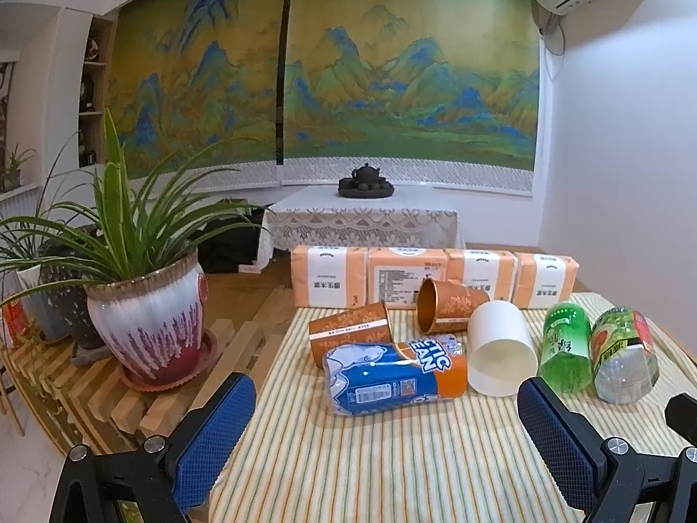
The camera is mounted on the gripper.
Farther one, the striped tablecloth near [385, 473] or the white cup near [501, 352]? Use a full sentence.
Measured from the camera, the farther of the striped tablecloth near [385, 473] and the white cup near [501, 352] is the white cup.
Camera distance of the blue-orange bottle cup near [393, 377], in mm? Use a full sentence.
The distance from the camera to the blue-orange bottle cup near [393, 377] is 265 millimeters.
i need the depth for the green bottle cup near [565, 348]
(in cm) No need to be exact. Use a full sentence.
Looking through the camera, the green bottle cup near [565, 348] is about 30 centimeters away.
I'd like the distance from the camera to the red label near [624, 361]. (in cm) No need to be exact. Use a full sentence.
The distance from the camera to the red label near [624, 361] is 26 centimeters.
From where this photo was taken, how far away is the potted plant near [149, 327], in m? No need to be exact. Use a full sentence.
The potted plant near [149, 327] has a depth from the camera of 0.26 meters.
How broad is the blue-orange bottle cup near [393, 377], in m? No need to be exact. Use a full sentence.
The width across the blue-orange bottle cup near [393, 377] works out to 0.06 meters.
